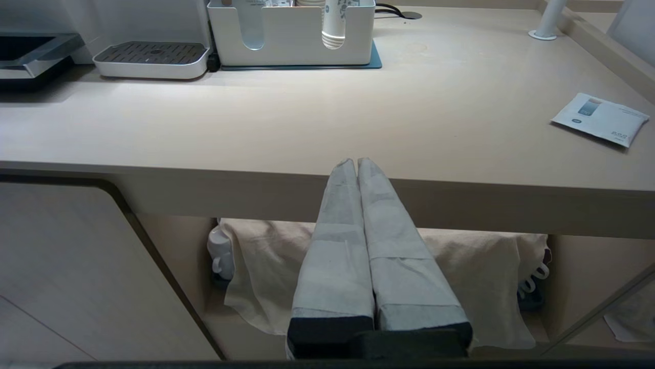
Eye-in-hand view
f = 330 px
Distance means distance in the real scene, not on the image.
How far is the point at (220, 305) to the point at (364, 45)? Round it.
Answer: about 26 in
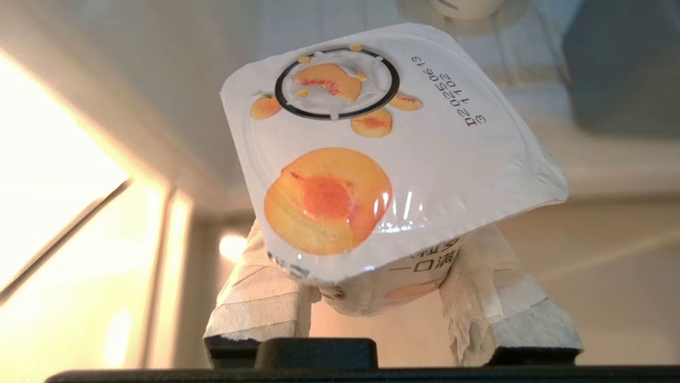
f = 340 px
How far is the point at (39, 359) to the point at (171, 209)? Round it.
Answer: about 5 in
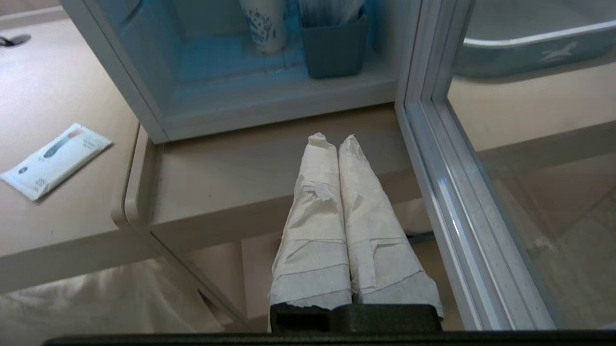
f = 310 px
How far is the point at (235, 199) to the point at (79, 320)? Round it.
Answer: about 25 in
